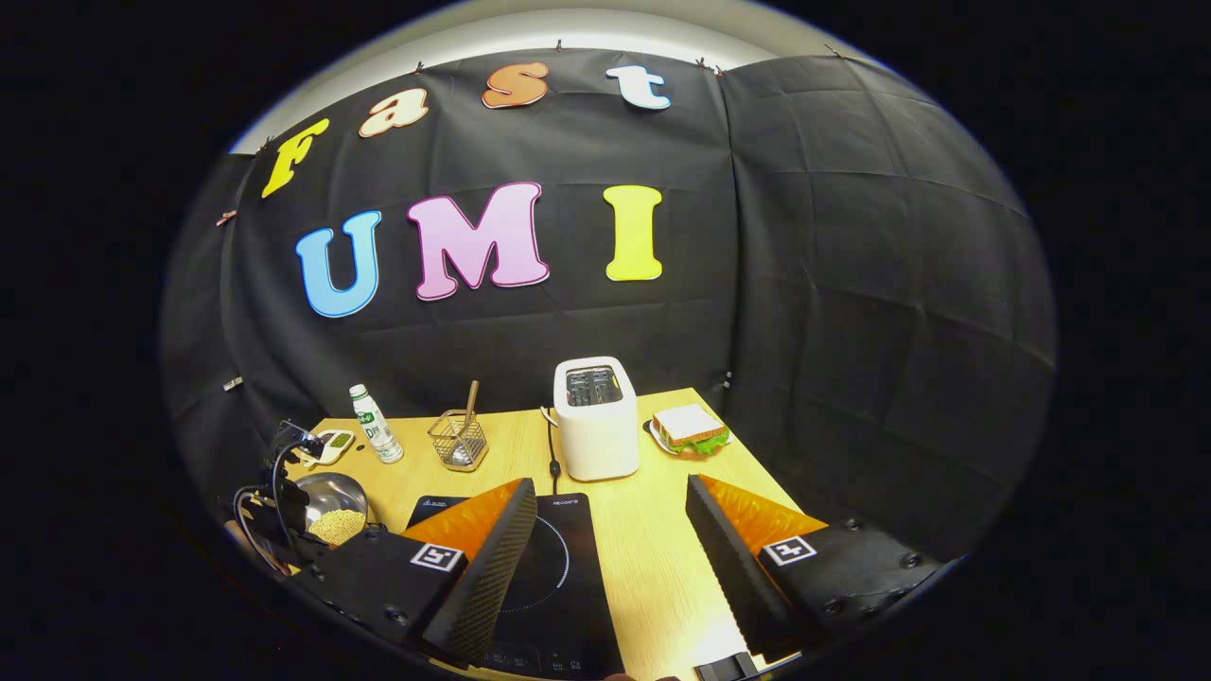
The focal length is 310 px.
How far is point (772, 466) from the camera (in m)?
0.849
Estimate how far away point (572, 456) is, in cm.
45.2
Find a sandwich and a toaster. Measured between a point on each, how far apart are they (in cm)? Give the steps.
Sandwich: pixel (687, 428), depth ≈ 51.6 cm
Toaster: pixel (594, 393), depth ≈ 49.3 cm
Gap across the image ≈ 18.2 cm
Depth gap = 51.6 - 49.3 = 2.3 cm
Straight-line distance = sqrt(gap across the image^2 + depth gap^2) = sqrt(18.2^2 + 2.3^2) = 18.3 cm
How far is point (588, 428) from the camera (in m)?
0.429
